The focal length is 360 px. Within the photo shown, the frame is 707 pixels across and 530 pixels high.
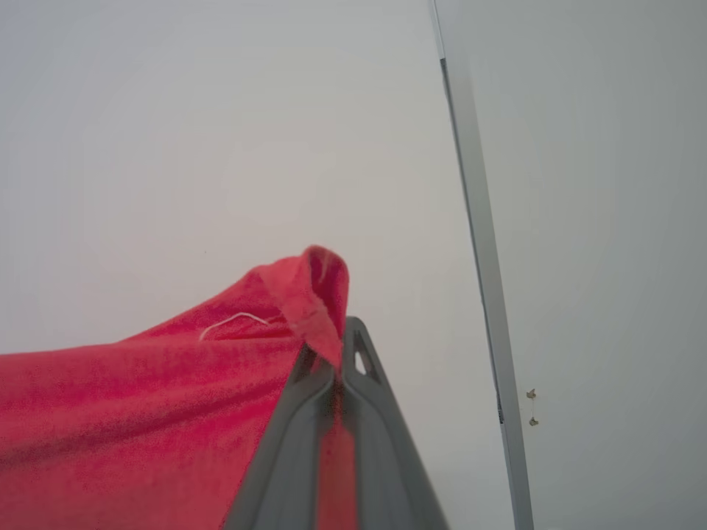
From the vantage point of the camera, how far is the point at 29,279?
34.5 centimetres

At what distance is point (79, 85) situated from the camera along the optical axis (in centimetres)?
32.9

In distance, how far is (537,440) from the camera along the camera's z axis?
17.23 inches

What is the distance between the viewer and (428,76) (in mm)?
367

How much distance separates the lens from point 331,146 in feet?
1.19

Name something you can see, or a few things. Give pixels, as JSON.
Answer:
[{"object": "loose white thread", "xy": [244, 314]}]

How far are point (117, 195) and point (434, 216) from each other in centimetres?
31.8

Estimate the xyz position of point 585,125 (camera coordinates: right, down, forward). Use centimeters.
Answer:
(23.3, -14.0, 36.9)

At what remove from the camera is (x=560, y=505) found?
45.7 cm

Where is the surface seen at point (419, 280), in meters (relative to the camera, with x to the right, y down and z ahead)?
(0.067, 0.016, 0.372)

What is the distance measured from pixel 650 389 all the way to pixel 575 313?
0.438ft

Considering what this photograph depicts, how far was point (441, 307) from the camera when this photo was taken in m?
0.38

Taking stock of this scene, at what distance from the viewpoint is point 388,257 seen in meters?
0.36

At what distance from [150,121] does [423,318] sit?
33.4 centimetres

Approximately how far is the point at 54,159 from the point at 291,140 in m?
0.23
